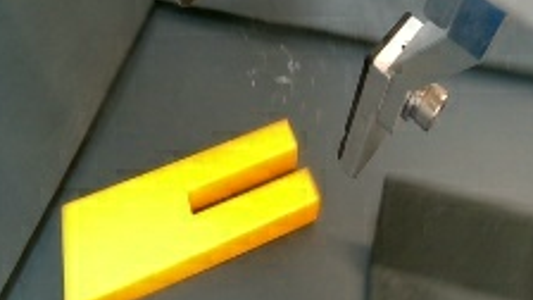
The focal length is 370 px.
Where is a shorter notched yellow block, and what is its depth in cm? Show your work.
Position in the image: (132, 239)
Opposite edges: (66, 267), (293, 170)
Size in the image = √((293 − 66)² + (267 − 170)²) = 247 px
Actual size ≈ 14.8 cm
Depth = focal length × actual size / size in the image = 370 × 14.8 / 247 = 22.2 cm
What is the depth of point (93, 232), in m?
0.219
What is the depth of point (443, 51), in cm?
9.7
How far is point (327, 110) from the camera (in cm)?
28.5
